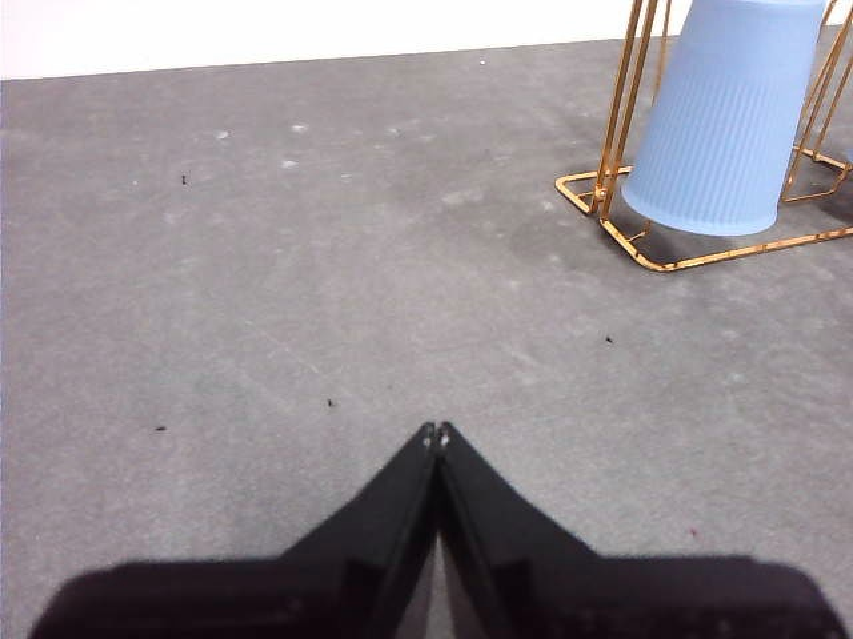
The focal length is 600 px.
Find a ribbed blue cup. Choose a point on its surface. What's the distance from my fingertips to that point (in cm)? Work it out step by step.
Where the fingertips would meet: at (436, 442), depth ≈ 13.3 cm
Ribbed blue cup: at (709, 172), depth ≈ 30.0 cm
Ahead = object depth − fingertip depth = 30.0 − 13.3 = 16.7 cm
Right of the fingertips ≈ 13.5 cm
Down from the fingertips ≈ -10.0 cm
Straight-line distance = √(ahead² + right² + down²) = √(16.7² + 13.5² + (-10.0)²) = 23.7 cm
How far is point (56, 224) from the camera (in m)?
0.387
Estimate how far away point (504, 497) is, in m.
0.095
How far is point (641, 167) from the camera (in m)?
0.330
